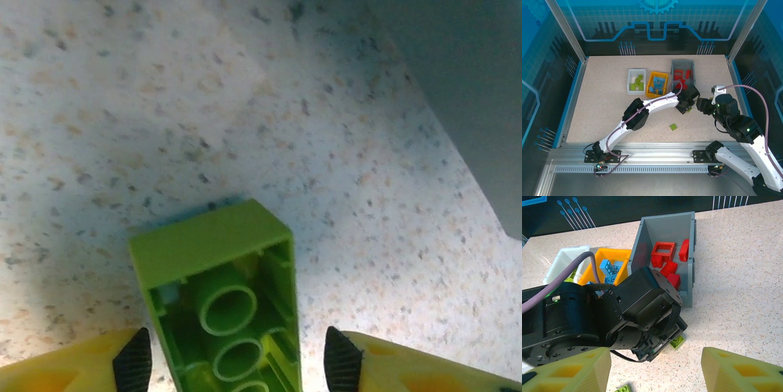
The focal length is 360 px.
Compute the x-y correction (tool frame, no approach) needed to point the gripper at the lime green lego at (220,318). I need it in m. left: 0.004 m; up: 0.016 m
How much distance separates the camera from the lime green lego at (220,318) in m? 0.081 m
